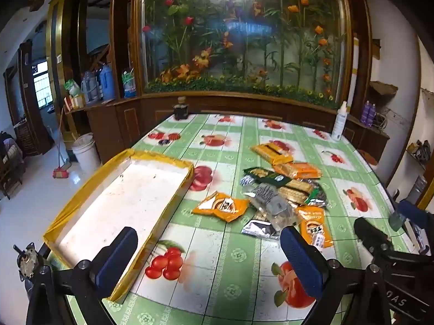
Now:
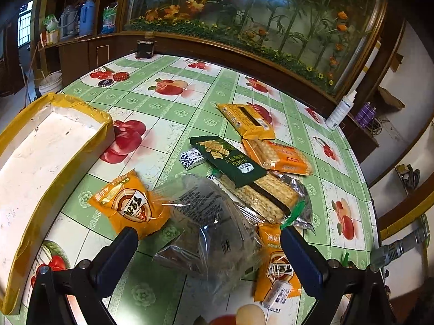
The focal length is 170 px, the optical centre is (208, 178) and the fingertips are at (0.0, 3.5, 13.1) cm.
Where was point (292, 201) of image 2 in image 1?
[309, 189]
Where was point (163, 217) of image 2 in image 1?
[242, 209]
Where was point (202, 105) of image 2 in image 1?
[241, 150]
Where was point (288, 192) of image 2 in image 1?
[306, 185]
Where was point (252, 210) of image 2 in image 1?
[288, 200]
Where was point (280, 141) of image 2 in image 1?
[297, 161]
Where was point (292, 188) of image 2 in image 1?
[308, 183]
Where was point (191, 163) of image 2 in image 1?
[248, 183]
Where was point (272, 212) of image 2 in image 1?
[299, 196]
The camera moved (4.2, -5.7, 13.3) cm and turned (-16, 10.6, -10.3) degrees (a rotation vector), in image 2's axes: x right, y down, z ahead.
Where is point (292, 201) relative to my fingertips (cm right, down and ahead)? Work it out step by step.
Match in image 1: (309, 189)
Lens distortion: too large to triangulate
Depth by eye ≈ 16.6 cm
Right of the camera ≈ 9.1 cm
Down from the camera ≈ 2.5 cm
From the fingertips = (right, down, depth) - fingertips = (9.1, 2.5, 16.6) - (0.0, 3.5, 13.1) = (9.1, -1.0, 3.5) cm
Is that point where the fingertips would close? no
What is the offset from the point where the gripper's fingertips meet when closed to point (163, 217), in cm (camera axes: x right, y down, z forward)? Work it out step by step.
Match in image 1: (242, 209)
Lens distortion: small
With the camera's turn undone = (242, 209) rotated by (16, -10.6, 10.3) degrees = (208, 164)
Parallax in y = 164 - 217 = -53 px
Pixels from centre = 164 - 178 = -14 px
Depth = (focal length × move down - pixels from centre × move ahead) / parallax = (170 × (-5.7) - (-14) × 13.3) / (-53) = (-969 - (-186.2)) / (-53) = -782.8 / (-53) = 14.8 cm
Right of the camera ≈ -4.1 cm
Down from the camera ≈ 3.6 cm
From the fingertips = (right, down, depth) - fingertips = (-4.1, 3.6, 14.8) - (0.0, 3.5, 13.1) = (-4.1, 0.1, 1.7) cm
Is that point where the fingertips would close? no
